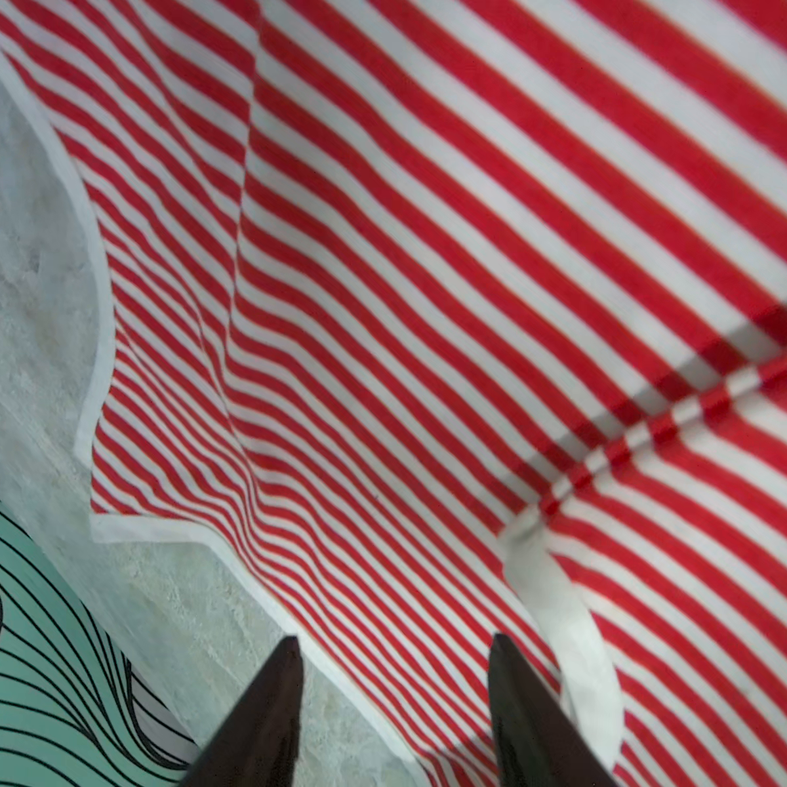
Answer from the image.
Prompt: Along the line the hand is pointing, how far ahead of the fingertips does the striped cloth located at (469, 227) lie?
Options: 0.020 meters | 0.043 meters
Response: 0.043 meters

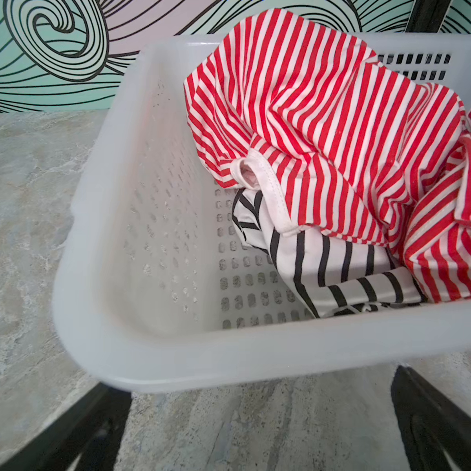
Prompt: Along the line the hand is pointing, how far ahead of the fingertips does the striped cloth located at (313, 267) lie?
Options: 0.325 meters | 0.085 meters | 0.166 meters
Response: 0.085 meters

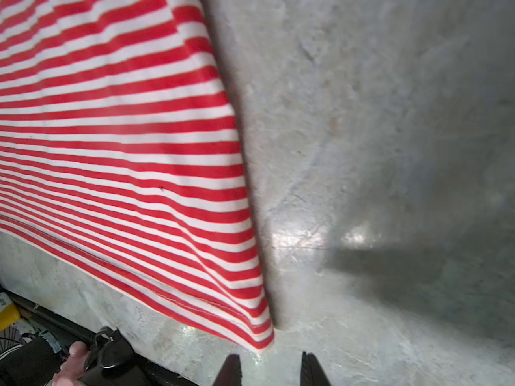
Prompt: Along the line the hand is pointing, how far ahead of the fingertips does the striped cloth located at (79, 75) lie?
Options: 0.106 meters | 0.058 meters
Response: 0.106 meters

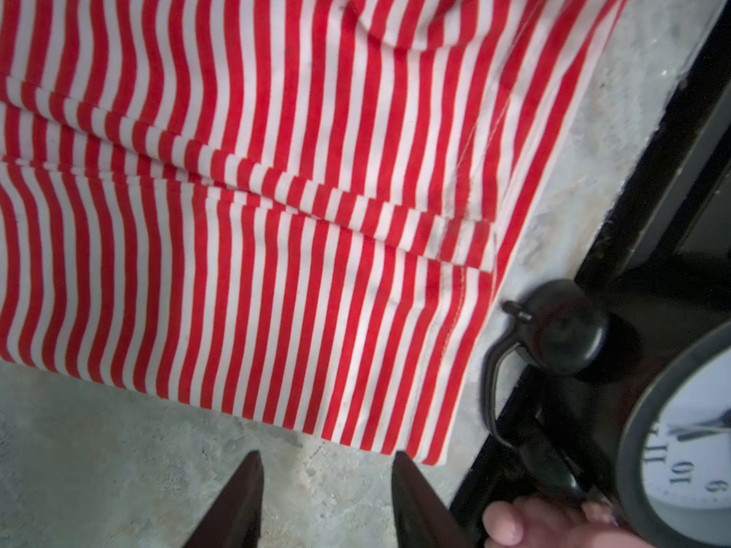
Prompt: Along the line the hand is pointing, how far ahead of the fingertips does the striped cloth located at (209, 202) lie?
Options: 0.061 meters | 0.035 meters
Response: 0.061 meters

